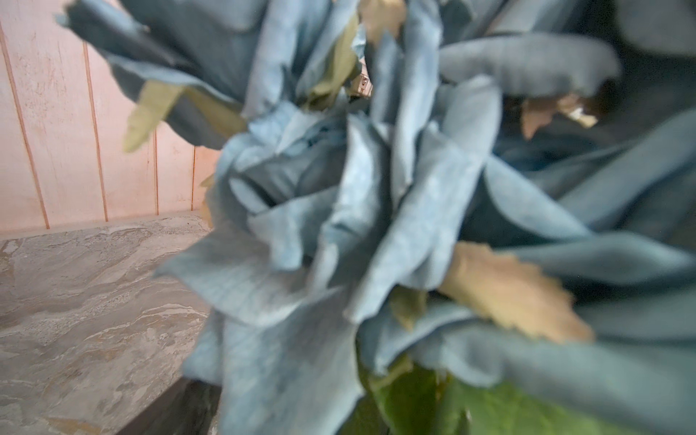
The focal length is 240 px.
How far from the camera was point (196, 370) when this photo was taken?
6.6 cm

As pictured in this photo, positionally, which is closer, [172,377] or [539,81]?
[539,81]

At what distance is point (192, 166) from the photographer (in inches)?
19.90

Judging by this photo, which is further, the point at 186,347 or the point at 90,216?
the point at 90,216

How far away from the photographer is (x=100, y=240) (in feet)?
1.277

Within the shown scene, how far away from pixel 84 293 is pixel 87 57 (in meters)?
0.298

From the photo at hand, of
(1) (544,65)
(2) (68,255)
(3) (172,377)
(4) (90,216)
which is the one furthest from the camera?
(4) (90,216)

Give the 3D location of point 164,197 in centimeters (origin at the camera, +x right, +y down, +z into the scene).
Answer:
(-35.9, -5.2, 49.6)

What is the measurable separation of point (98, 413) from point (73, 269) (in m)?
0.199

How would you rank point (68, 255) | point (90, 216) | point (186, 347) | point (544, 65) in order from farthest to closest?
1. point (90, 216)
2. point (68, 255)
3. point (186, 347)
4. point (544, 65)

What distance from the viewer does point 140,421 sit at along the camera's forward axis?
2.50 inches

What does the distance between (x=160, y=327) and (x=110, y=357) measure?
0.175 feet

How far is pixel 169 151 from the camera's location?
18.09 inches

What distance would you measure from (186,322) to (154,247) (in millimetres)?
155

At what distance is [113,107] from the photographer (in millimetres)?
373

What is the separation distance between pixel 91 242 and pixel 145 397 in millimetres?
255

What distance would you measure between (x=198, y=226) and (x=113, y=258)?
14.1 cm

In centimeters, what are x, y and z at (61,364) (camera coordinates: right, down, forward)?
(-30.3, 14.1, 26.2)

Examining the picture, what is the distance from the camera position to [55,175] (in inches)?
14.44

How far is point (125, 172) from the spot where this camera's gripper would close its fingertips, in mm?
522

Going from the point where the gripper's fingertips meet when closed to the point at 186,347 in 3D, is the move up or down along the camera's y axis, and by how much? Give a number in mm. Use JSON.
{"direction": "down", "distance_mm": 101}

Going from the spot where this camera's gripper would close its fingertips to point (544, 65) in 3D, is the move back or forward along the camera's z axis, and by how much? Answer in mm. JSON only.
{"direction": "back", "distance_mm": 43}

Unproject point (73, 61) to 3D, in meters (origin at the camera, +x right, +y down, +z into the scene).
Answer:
(-0.354, -0.203, 0.322)

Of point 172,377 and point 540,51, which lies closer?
point 540,51

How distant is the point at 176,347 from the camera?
317 mm

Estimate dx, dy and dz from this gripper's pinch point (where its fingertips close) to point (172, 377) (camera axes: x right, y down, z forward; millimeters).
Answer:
(-200, 120, 196)

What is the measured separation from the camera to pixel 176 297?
36.6 centimetres
